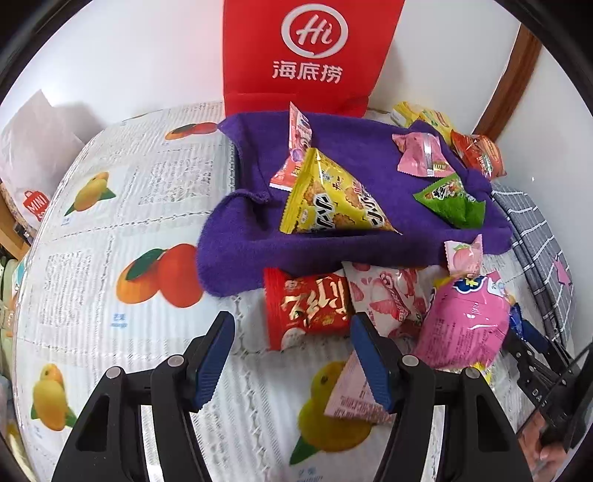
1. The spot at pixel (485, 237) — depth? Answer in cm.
18.5
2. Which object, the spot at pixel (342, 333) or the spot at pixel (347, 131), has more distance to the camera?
spot at pixel (347, 131)
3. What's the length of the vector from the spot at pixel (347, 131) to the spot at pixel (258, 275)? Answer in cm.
24.1
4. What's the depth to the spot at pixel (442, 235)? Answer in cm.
16.4
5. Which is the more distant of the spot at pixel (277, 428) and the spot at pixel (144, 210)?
spot at pixel (144, 210)
